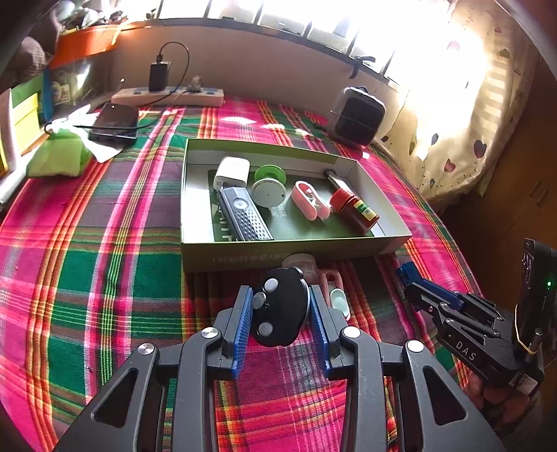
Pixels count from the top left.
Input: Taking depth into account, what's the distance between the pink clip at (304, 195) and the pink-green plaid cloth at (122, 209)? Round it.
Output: 19 centimeters
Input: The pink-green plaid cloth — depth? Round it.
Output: 16 centimeters
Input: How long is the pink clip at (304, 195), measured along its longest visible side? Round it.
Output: 5 centimeters
